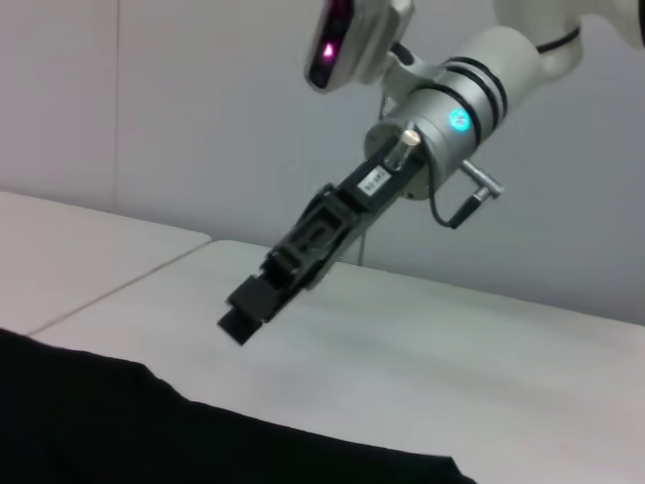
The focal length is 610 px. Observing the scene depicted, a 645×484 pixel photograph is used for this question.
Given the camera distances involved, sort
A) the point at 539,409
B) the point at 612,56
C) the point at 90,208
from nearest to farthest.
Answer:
1. the point at 539,409
2. the point at 612,56
3. the point at 90,208

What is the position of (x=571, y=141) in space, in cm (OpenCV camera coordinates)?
(29.7, -12.0, 71.8)

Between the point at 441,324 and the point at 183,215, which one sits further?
the point at 183,215

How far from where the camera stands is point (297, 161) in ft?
2.651

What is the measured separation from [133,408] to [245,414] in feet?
0.250

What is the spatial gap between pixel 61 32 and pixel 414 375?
665mm

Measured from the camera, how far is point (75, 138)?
0.883 meters

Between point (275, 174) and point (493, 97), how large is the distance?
0.433m

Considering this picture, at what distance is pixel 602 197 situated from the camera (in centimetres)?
72.6

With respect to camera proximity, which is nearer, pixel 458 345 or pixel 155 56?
pixel 458 345

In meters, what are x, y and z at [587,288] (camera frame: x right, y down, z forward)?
(0.331, 0.054, 0.756)

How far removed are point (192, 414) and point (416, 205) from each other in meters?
0.453

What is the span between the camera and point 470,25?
27.88 inches

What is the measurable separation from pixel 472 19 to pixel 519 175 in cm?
19.0

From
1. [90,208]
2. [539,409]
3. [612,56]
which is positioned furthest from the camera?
[90,208]

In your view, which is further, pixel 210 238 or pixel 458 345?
pixel 210 238

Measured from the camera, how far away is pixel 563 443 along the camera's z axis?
0.452m

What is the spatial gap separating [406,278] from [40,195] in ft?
1.829

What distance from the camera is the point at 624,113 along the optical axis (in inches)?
27.45

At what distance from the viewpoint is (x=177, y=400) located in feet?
1.430

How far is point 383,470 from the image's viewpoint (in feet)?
1.236

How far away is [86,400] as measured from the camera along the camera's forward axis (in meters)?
0.422

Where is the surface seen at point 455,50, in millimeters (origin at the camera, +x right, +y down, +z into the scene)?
(162, -226, 719)
